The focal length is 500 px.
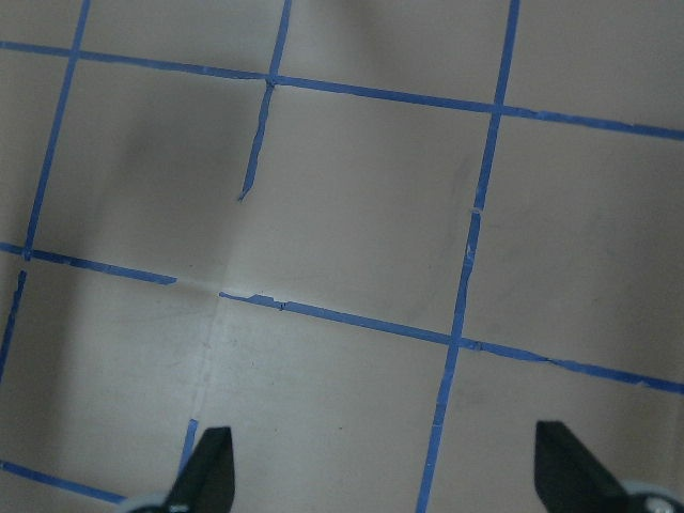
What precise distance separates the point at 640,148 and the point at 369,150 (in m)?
0.268

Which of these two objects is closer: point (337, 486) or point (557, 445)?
point (557, 445)

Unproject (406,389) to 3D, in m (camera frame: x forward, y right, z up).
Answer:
(0.498, 0.064, -0.132)

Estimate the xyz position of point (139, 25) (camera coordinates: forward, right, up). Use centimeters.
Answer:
(57.5, -23.7, 27.1)

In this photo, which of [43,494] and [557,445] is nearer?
[557,445]

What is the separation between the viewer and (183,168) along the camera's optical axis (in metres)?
0.552

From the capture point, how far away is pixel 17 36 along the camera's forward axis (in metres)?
0.596

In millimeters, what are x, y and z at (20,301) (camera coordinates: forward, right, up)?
(563, -367, -50)

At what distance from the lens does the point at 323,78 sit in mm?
539

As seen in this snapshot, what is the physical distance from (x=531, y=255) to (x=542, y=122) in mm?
137

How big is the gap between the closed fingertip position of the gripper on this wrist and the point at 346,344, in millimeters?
351

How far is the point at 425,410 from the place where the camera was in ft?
1.619

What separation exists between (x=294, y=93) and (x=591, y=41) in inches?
12.25

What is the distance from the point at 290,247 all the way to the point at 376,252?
92 mm

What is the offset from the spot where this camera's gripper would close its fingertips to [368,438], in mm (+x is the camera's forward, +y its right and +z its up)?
(338, 13, -124)

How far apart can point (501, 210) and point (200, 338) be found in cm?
34.2

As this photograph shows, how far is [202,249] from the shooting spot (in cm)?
54.0

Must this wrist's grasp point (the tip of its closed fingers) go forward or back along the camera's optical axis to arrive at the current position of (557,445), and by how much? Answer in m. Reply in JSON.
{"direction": "back", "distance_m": 0.030}

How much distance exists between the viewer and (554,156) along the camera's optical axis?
49.9cm

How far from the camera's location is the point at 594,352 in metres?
0.477

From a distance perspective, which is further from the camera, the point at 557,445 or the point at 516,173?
the point at 516,173

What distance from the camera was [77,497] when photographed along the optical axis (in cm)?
53.3

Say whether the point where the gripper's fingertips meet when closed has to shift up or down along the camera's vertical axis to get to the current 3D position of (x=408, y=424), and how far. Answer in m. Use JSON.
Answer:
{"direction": "down", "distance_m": 0.108}

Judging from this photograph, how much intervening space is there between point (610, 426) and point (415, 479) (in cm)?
19.3

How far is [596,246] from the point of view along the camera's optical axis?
486 millimetres
